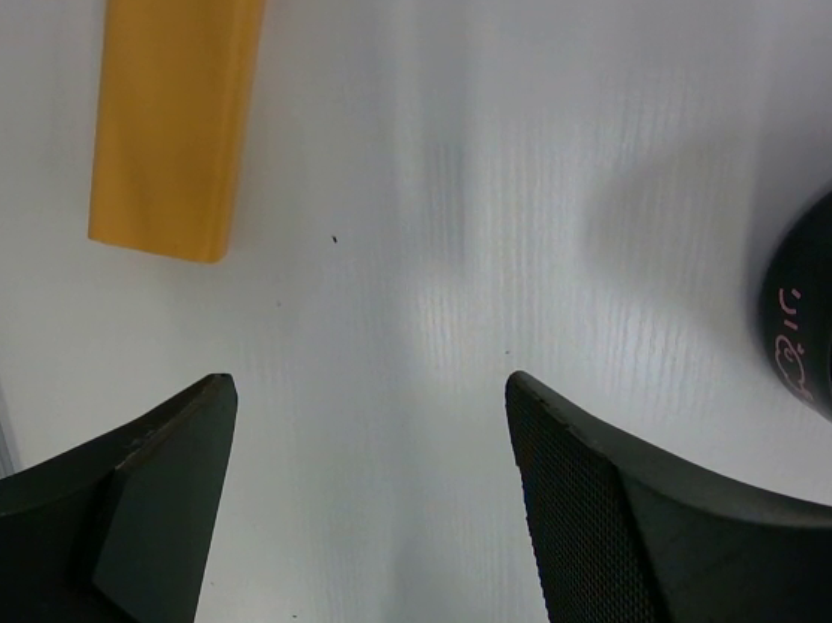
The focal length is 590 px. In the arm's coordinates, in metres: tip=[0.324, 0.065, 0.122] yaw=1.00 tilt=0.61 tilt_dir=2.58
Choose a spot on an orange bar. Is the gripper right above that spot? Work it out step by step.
Orange bar: pixel (185, 9)
Spot straight below the gripper: (369, 291)
Error right in the picture ≈ -0.061 m
Error up in the picture ≈ 0.106 m
Picture right, in the arm's axes = (cos(yaw), sin(yaw)) = (cos(1.00), sin(1.00)) = (0.540, 0.841)
Picture up, in the arm's axes = (-sin(yaw), cos(yaw)) = (-0.841, 0.540)
Move = error right × picture right + error up × picture up = -0.061 × (0.540, 0.841) + 0.106 × (-0.841, 0.540) = (-0.122, 0.006) m
New position = tip + move = (0.324, 0.065) + (-0.122, 0.006) = (0.202, 0.071) m
Length of the move = √((-0.122)² + 0.006²) = 0.122 m
Lined up (within 0.02 m)? 0.122 ≥ 0.02, so no
